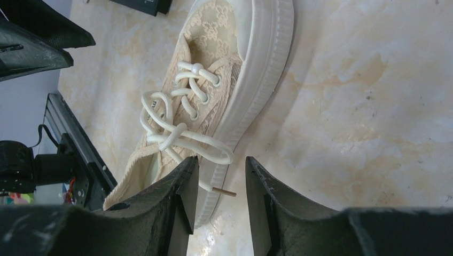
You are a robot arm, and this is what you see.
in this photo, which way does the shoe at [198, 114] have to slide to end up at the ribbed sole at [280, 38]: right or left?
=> right
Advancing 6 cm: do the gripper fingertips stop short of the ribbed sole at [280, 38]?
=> yes
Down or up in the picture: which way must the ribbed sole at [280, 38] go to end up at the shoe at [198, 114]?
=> down
